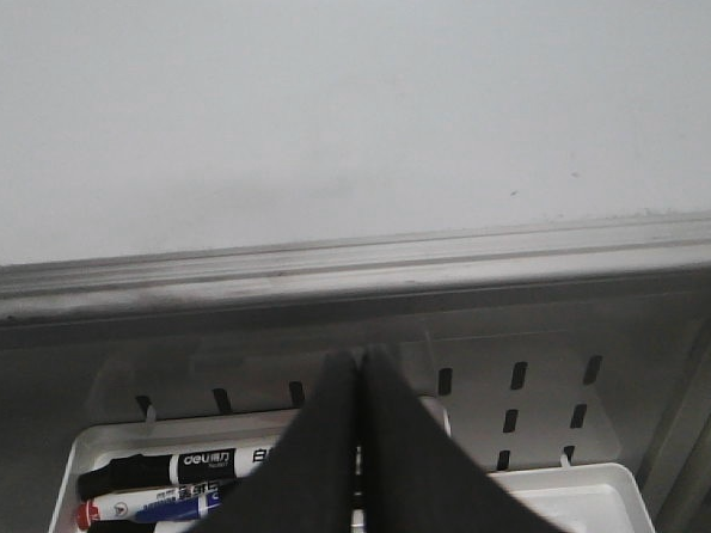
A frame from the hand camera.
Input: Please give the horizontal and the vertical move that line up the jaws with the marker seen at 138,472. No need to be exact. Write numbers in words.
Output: left by one hundred thirteen millimetres; down by one hundred fifty millimetres
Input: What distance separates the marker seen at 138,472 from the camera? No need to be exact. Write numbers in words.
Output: three hundred two millimetres
